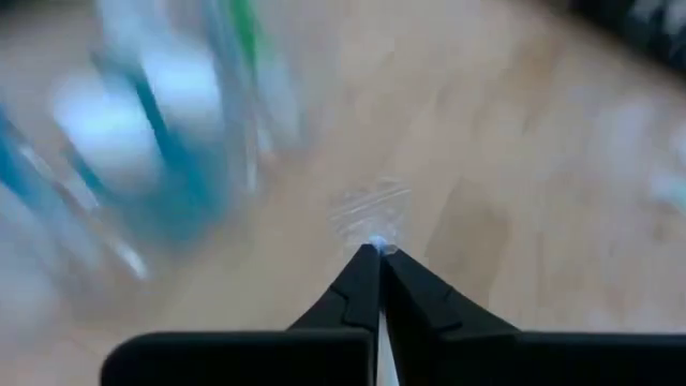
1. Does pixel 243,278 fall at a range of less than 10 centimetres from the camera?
no
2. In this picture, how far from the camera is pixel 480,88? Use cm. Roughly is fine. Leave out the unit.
29
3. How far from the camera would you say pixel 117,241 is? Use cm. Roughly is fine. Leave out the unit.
17
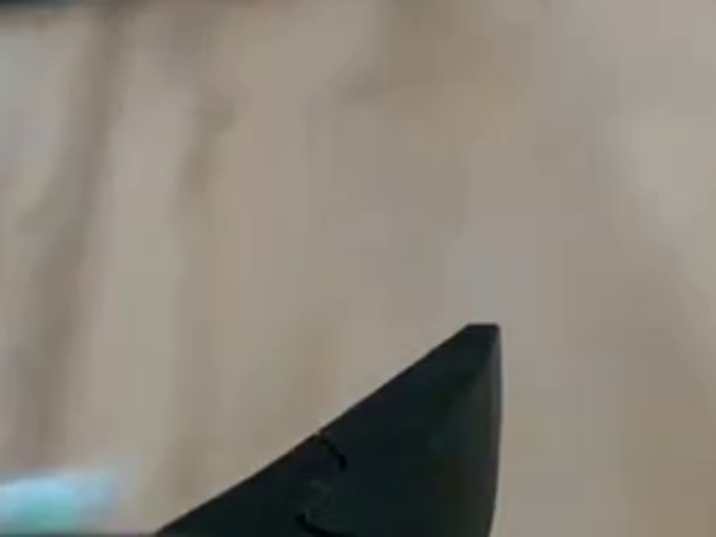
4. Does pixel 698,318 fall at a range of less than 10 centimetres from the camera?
no
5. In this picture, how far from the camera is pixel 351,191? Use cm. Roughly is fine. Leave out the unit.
41
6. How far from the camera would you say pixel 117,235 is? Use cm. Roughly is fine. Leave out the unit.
41
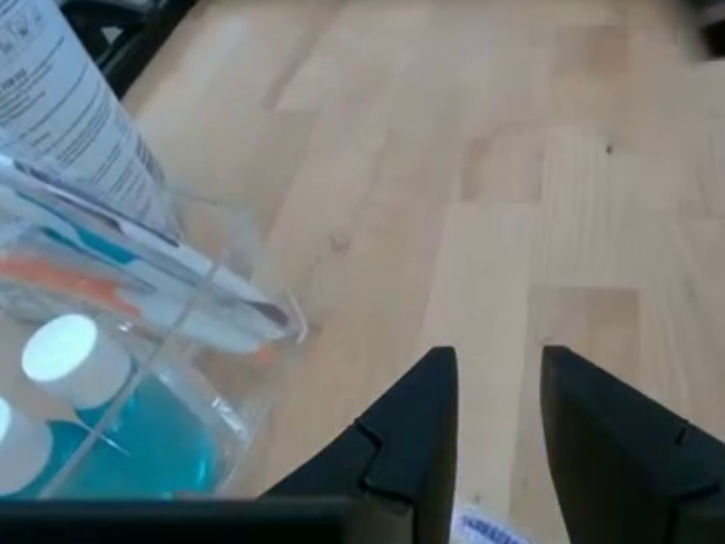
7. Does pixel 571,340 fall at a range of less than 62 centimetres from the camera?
yes
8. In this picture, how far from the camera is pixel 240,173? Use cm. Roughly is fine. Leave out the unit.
37
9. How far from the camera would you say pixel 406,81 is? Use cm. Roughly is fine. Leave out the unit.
39
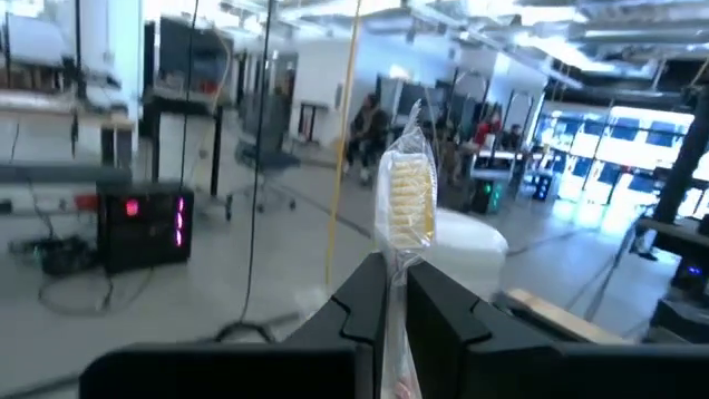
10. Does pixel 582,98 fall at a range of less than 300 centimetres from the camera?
no
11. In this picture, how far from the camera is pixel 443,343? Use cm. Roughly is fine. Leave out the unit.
7
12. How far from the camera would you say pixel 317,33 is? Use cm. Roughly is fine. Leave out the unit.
488
